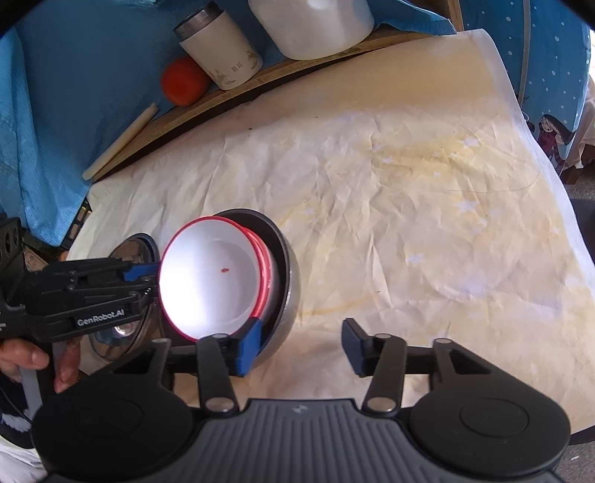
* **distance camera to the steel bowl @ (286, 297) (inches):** 6.0
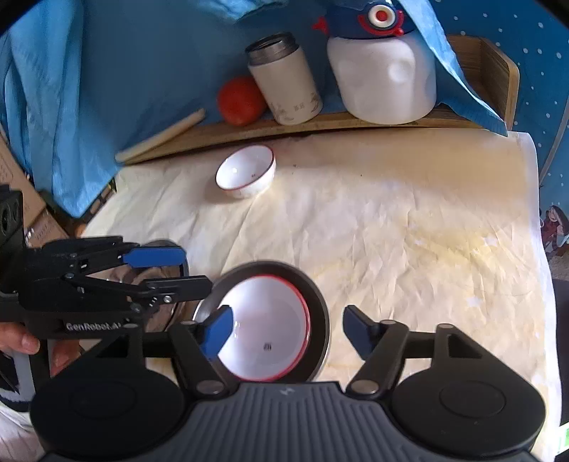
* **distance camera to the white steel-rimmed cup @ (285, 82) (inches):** 9.8
